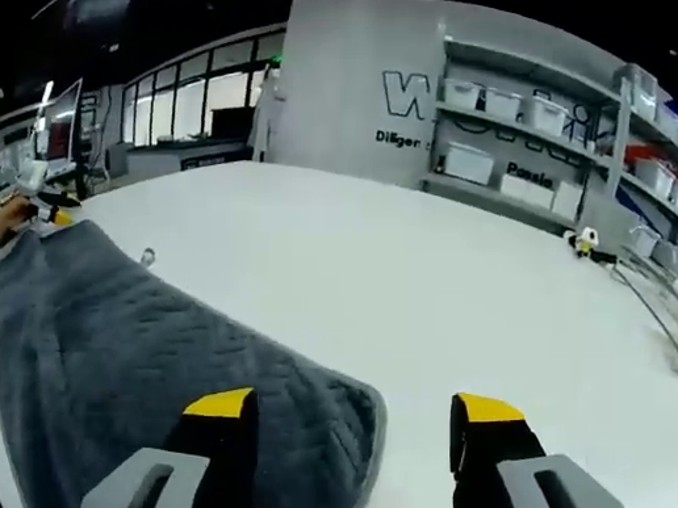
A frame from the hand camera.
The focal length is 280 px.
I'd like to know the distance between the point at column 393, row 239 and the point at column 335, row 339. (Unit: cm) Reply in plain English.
A string stretched from the point at column 393, row 239 to the point at column 335, row 339 would measure 29.0cm.
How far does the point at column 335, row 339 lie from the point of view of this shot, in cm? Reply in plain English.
The point at column 335, row 339 appears at a camera distance of 24.8cm.
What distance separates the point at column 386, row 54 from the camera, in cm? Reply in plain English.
Relative to the camera, the point at column 386, row 54 sits at a depth of 217.4cm.
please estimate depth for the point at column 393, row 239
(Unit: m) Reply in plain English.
From the viewpoint of this photo, the point at column 393, row 239 is 0.498m away.
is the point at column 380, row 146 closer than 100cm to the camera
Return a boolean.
False
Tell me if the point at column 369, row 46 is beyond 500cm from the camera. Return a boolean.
False
